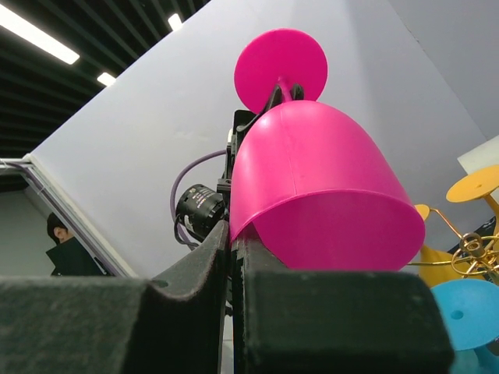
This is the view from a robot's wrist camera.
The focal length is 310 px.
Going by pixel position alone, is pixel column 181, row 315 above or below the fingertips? In the shot, pixel column 181, row 315 is below the fingertips.
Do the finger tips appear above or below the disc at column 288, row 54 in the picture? In the picture, the finger tips are below the disc at column 288, row 54.
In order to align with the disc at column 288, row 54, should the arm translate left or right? Right, as far as I can tell.
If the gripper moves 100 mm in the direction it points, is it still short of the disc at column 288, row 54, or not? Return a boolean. True
